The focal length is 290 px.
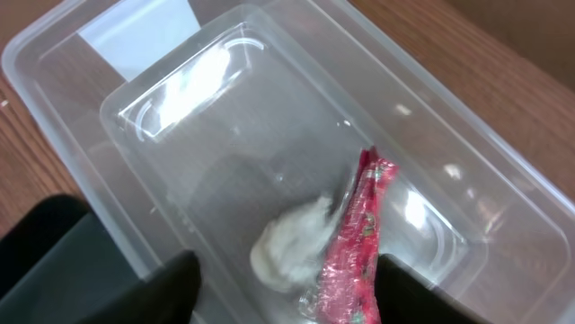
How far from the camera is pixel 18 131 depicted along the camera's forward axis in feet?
0.929

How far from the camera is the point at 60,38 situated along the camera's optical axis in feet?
0.702

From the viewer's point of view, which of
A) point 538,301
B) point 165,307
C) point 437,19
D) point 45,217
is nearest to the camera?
point 165,307

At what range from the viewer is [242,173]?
263mm

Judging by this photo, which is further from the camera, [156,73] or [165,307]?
[156,73]

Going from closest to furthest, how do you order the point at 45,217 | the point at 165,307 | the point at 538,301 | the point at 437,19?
the point at 165,307
the point at 538,301
the point at 45,217
the point at 437,19

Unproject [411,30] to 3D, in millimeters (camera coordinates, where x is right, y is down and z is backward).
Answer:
(127, -137, -300)

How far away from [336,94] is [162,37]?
16.3cm

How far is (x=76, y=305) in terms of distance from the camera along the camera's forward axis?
23.8cm

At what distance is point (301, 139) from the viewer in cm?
26.9

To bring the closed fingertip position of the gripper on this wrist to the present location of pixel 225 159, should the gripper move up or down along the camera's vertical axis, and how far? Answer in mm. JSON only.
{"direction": "up", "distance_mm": 36}

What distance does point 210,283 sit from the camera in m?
0.239

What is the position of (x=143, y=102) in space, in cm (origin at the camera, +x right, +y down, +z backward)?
(-13.8, -5.8, -27.7)

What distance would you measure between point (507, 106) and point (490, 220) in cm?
11.3

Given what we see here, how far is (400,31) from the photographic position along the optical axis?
30.0 cm

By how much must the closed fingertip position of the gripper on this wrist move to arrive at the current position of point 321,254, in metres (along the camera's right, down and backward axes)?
(0.024, 0.030, -0.109)

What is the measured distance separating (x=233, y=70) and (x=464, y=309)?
29.1cm

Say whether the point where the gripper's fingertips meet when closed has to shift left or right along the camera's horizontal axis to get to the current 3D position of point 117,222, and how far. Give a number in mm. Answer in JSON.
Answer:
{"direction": "left", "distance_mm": 100}

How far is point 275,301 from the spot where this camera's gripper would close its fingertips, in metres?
0.158

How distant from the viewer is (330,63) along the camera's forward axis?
0.259 metres

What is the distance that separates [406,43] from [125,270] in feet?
1.108

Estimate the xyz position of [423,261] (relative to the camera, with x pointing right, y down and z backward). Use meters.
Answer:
(0.111, 0.081, -0.238)

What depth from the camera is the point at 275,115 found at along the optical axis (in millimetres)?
276

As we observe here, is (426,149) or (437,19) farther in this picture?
(437,19)

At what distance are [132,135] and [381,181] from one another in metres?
0.225

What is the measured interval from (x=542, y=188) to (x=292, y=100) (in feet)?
0.643
